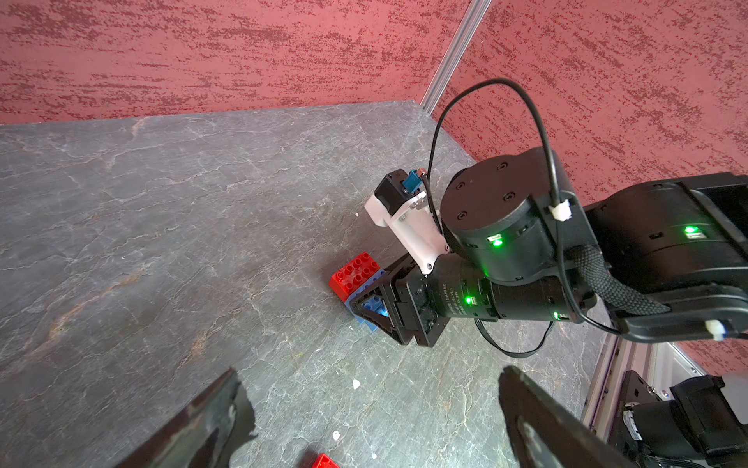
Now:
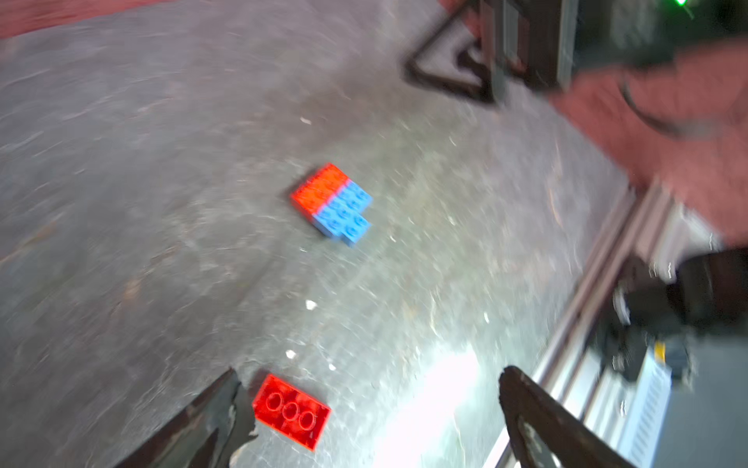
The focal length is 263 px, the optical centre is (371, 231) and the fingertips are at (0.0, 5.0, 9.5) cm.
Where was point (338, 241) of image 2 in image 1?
[380, 324]
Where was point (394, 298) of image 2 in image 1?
[430, 388]
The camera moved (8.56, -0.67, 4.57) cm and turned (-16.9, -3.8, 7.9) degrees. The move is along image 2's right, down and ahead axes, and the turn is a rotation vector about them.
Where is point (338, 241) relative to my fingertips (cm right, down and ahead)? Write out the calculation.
Match in image 1: (380, 324)
Lens distortion: small
Corrected for the turn = (380, 324) rotated by (16.9, 3.8, -7.9) degrees = (404, 240)
Parallax in x = 404 - 338 = 66 px
Pixels from centre = 404 - 371 = 33 px
Depth = (focal length · move right - pixels from centre · move ahead) / parallax = (263 · 8.56 - 33 · 4.57) / 66 = (2251.28 - 150.81) / 66 = 2100.47 / 66 = 31.8 cm
Right of the camera = (x - centre x) · depth / focal length = (338 - 371) · 31.8 / 263 = -4.0 cm
Down from the camera = (y - centre y) · depth / focal length = (241 - 231) · 31.8 / 263 = 1.2 cm
Offset = (right, down, depth) - fingertips = (-4.0, 1.2, 31.8) - (0.0, 5.0, 9.5) = (-4.0, -3.8, 22.3) cm
Is that point where the fingertips would close? no
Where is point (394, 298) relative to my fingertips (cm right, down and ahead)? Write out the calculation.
Match in image 1: (430, 388)
Lens distortion: small
Corrected for the turn = (430, 388) rotated by (16.9, 3.8, -7.9) degrees = (455, 289)
Parallax in x = 455 - 394 = 61 px
Pixels from centre = 455 - 371 = 84 px
Depth = (focal length · move right - pixels from centre · move ahead) / parallax = (263 · 8.56 - 84 · 4.57) / 61 = (2251.28 - 383.88) / 61 = 1867.4 / 61 = 30.6 cm
Right of the camera ≈ 2.7 cm
Down from the camera ≈ 7.3 cm
Offset = (right, down, depth) - fingertips = (2.7, 7.3, 30.6) - (0.0, 5.0, 9.5) = (2.7, 2.3, 21.1) cm
Is that point where the fingertips would close? no
